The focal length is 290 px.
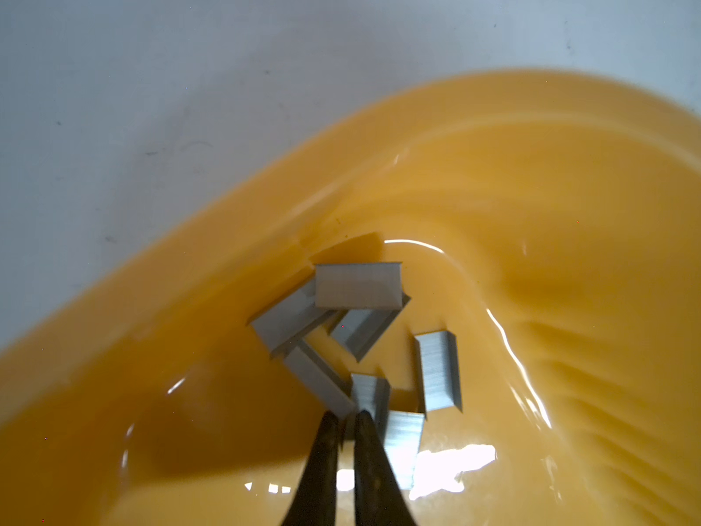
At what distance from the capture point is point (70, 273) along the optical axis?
0.088m

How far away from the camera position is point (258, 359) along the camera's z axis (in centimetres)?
9.5

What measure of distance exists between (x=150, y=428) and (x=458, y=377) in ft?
0.326

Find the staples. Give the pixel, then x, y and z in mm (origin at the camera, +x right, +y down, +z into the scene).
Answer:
(359, 292), at (3, 8, 90)

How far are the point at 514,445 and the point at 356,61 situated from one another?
0.135 meters

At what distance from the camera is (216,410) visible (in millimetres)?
95

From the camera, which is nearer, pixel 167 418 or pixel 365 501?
pixel 365 501

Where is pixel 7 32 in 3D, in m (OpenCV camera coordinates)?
(-0.098, -0.061, 0.081)

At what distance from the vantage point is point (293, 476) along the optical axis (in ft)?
0.323

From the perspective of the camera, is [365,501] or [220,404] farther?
[220,404]

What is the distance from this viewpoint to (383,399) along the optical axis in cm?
9.9

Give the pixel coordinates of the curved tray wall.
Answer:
(564,182)

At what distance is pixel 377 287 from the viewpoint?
9.0 cm

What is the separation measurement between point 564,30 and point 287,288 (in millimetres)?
127

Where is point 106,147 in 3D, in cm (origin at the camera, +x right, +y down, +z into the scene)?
(-7.3, -3.2, 8.7)

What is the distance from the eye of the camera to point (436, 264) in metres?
0.099

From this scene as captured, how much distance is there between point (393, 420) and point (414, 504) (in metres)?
0.032

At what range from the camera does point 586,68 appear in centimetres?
10.5

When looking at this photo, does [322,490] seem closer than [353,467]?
Yes
